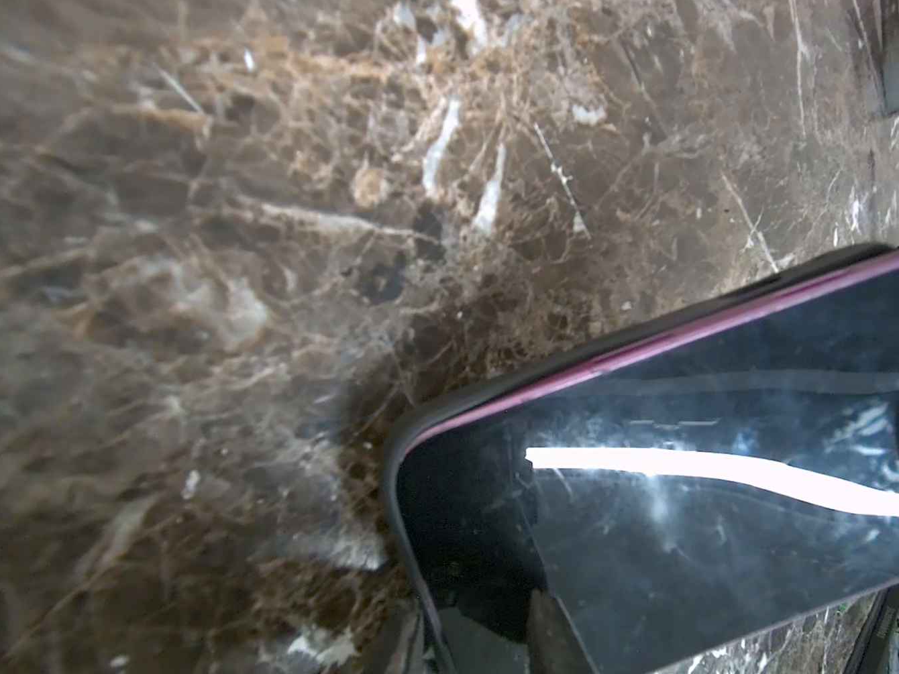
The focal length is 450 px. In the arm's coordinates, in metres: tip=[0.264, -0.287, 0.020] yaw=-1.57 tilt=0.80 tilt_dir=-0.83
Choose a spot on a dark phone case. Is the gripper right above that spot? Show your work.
Dark phone case: pixel (809, 271)
Going straight down, the gripper lands at: (470, 629)
Offset right in the picture ~ 0.057 m
Offset up in the picture ~ 0.070 m
Picture right, in the arm's axes = (cos(yaw), sin(yaw)) = (cos(-1.57), sin(-1.57)) = (0.001, -1.000)
Picture up, in the arm's axes = (-sin(yaw), cos(yaw)) = (1.000, 0.001)
Move = offset right * picture right + offset up * picture up = 0.057 * (0.001, -1.000) + 0.070 * (1.000, 0.001) = (0.070, -0.057) m
Target = tip + move = (0.264, -0.287) + (0.070, -0.057) = (0.334, -0.344) m
Length of the move = sqrt(0.070**2 + (-0.057)**2) = 0.090 m
Lined up (within 0.02 m)? 0.090 >= 0.02, so no
